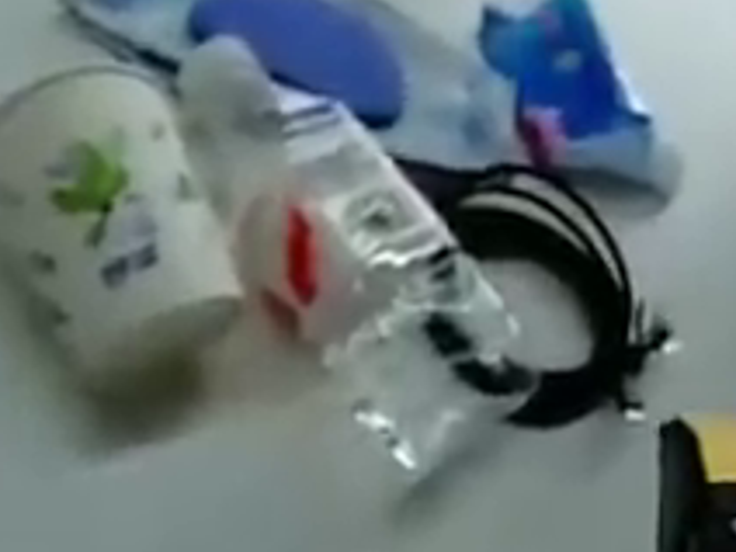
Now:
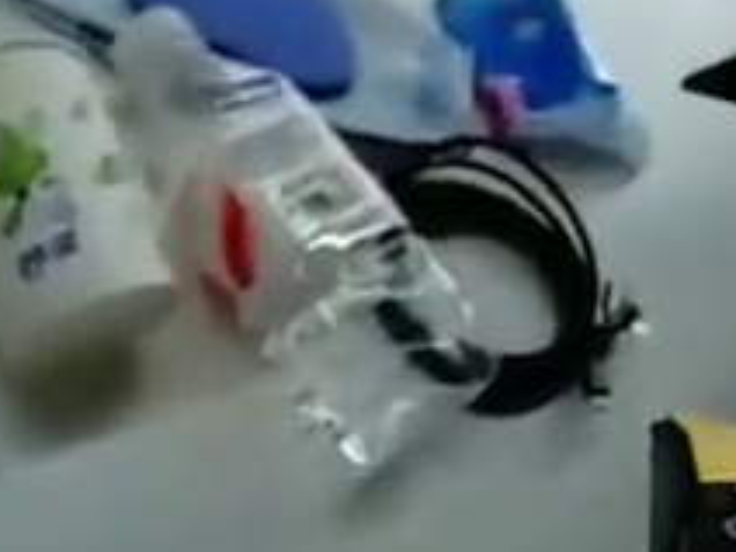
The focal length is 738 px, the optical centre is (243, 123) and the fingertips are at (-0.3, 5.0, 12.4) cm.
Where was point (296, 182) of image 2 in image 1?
[357, 203]
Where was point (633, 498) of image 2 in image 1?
[647, 501]
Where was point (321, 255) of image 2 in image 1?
[379, 272]
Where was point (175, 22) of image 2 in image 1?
[236, 51]
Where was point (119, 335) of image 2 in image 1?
[187, 344]
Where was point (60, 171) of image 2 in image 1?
[141, 189]
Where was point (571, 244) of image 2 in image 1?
[606, 268]
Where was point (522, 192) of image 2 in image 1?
[561, 218]
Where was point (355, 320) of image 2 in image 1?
[408, 334]
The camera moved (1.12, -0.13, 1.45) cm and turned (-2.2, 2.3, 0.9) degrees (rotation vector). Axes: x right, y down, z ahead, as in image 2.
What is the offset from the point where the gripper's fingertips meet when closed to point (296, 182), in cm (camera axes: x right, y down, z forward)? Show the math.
Same point in image 1: (357, 203)
Lens distortion: small
Without the rotation = (357, 203) rotated by (2.2, -2.3, -0.9) degrees = (328, 173)
Disparity in x = 328 - 296 = 32 px
Pixels from centre = 328 - 243 = 85 px
Depth = (focal length * move right - pixels from centre * move ahead) / disparity = (738 * 1.12 - 85 * 1.45) / 32 = (826.56 - 123.25) / 32 = 703.31 / 32 = 22.0 cm
Right of the camera = (x - centre x) * depth / focal length = (296 - 243) * 22.0 / 738 = 1.6 cm
Down from the camera = (y - centre y) * depth / focal length = (182 - 123) * 22.0 / 738 = 1.8 cm
Offset = (right, down, depth) - fingertips = (1.6, 1.8, 22.0) - (-0.3, 5.0, 12.4) = (1.9, -3.2, 9.6) cm
Between the fingers? no
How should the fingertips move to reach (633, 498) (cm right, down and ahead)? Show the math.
Same point in image 1: (647, 501)
Lens distortion: too large to triangulate
Estimated depth: about 22.4 cm
Right of the camera: about 14.7 cm
Down from the camera: about 14.1 cm
Offset = (right, down, depth) - fingertips = (14.7, 14.1, 22.4) - (-0.3, 5.0, 12.4) = (15.0, 9.1, 10.0) cm
Between the fingers? no
